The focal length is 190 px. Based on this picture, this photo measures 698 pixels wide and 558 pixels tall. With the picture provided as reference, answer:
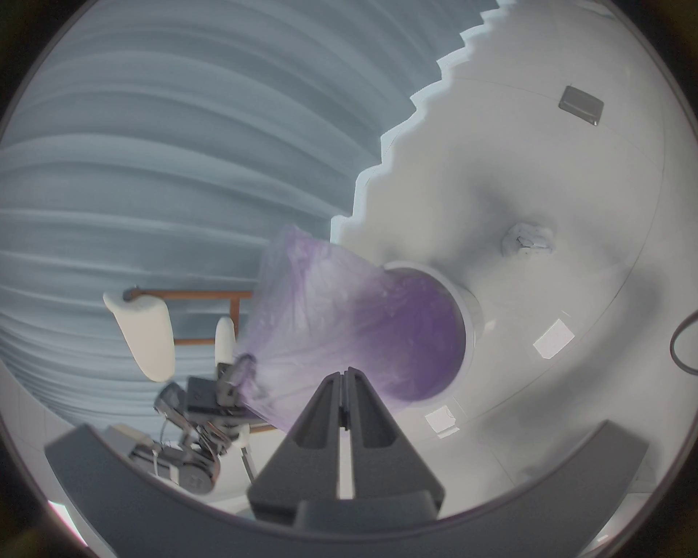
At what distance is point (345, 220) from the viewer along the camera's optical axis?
0.77 meters

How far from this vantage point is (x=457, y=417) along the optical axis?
370 mm

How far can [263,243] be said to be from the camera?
61.1 centimetres

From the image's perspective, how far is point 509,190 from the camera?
1.075 feet

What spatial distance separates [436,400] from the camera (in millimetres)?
212

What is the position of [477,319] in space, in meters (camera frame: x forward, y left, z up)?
(0.363, -0.290, -0.089)

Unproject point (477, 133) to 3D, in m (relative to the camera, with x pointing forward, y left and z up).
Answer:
(0.374, -0.360, 0.409)

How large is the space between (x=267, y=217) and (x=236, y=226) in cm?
11.3

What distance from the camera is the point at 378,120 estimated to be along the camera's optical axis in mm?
527

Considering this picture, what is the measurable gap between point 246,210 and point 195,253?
0.24 metres

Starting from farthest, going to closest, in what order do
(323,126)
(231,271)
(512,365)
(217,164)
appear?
(231,271) > (323,126) > (217,164) > (512,365)

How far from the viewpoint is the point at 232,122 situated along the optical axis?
369 millimetres

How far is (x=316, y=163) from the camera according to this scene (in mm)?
569

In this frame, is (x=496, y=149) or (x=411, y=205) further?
(x=411, y=205)

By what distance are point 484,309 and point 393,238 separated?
1.109 feet

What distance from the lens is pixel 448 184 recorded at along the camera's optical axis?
44.8 centimetres

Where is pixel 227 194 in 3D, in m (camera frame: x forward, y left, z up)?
(0.501, 0.384, 0.272)

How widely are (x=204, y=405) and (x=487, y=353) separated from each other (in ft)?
1.69

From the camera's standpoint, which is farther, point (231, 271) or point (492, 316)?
point (231, 271)

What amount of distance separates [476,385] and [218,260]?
2.853 ft

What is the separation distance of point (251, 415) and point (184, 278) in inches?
23.18

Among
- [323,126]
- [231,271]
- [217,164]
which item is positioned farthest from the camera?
[231,271]

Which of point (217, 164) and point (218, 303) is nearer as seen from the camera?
point (217, 164)
